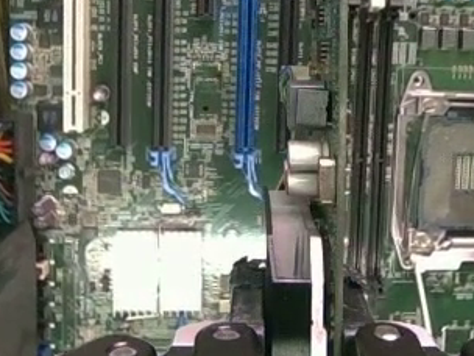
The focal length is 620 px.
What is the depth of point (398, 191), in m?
0.315
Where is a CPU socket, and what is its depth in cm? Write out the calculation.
Position in the image: (465, 199)
Endpoints: (463, 262), (468, 92)
Span in the image = sqrt((468 - 463)^2 + (262 - 92)^2) = 170 px
Physical span: about 8.7 cm
Depth = focal length * physical span / span in the image = 620 * 8.7 / 170 = 31.7 cm
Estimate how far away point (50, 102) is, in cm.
29.9
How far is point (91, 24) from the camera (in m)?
0.297
